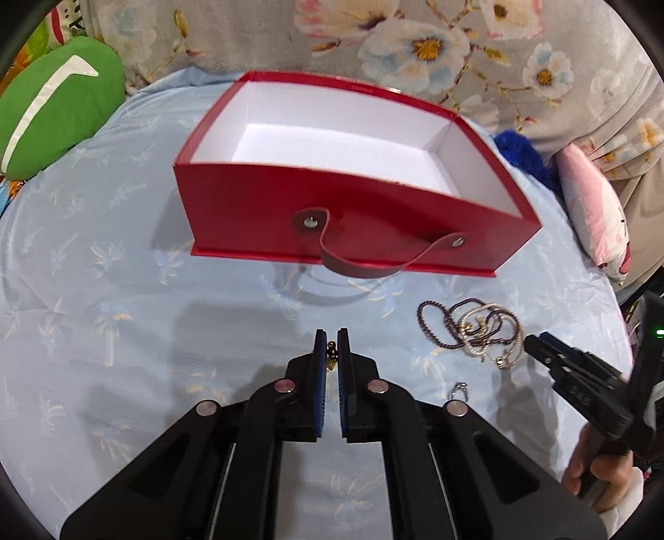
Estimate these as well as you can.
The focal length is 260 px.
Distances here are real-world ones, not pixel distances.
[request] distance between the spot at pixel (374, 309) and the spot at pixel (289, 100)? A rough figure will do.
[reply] 30 centimetres.
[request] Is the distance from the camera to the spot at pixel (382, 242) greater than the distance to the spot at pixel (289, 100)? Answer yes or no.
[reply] No.
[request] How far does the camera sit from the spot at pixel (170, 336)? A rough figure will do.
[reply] 16 centimetres.
